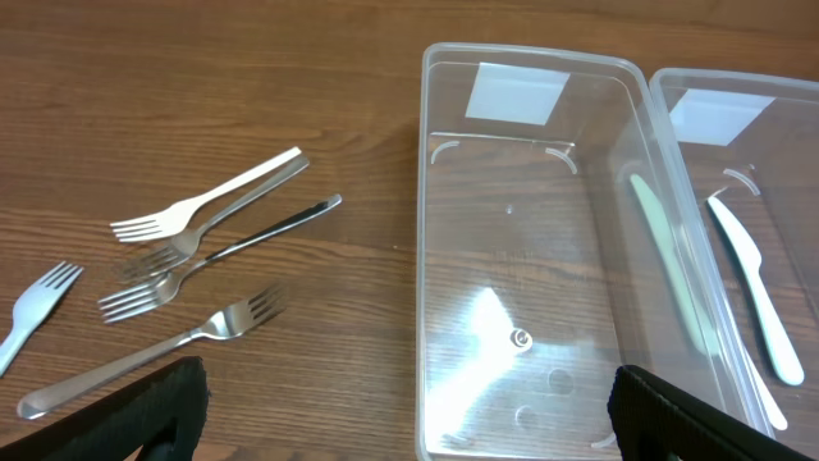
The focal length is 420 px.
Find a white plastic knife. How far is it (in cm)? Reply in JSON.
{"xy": [788, 370], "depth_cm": 32.6}
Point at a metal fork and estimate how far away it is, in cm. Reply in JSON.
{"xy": [137, 300], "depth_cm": 31.8}
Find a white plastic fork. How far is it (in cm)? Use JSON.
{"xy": [160, 224], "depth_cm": 34.6}
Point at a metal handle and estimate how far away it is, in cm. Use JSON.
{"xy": [300, 164], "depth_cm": 39.0}
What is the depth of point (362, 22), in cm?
49.6
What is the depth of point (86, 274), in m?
0.324
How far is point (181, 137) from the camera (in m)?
0.394
